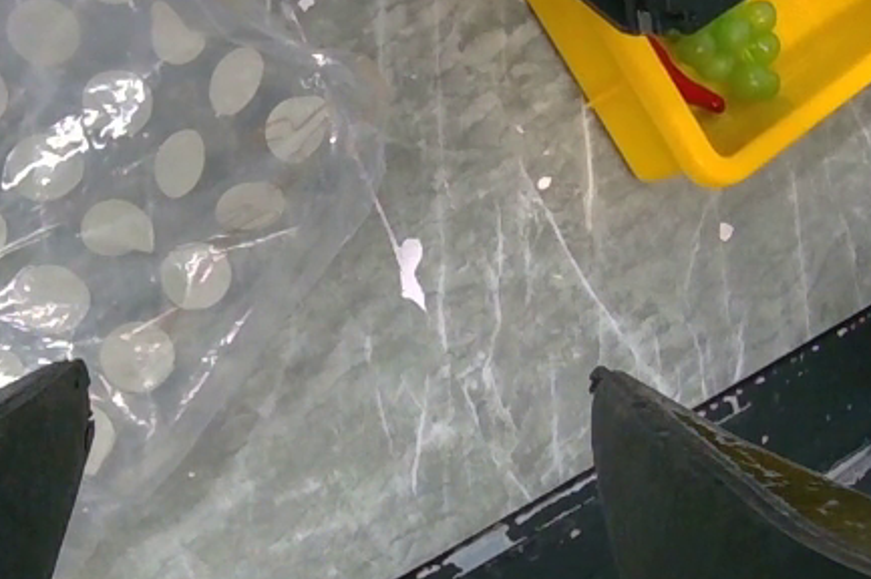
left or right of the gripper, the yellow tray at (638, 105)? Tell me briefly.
Looks like right.
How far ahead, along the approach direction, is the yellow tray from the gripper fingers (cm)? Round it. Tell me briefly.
24 cm along the approach axis.
